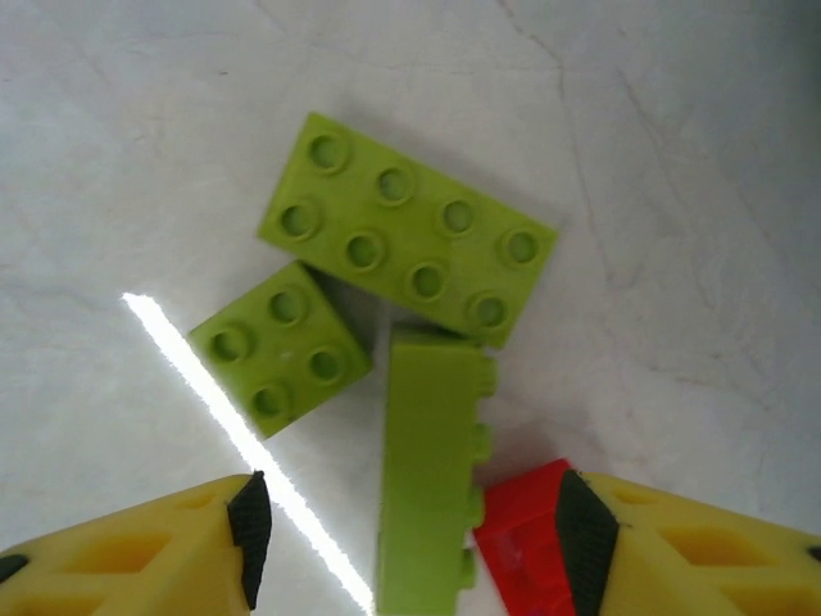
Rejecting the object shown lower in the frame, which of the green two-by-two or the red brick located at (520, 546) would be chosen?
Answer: the green two-by-two
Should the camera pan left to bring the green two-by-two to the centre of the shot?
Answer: yes
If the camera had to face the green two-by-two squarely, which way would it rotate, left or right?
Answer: left
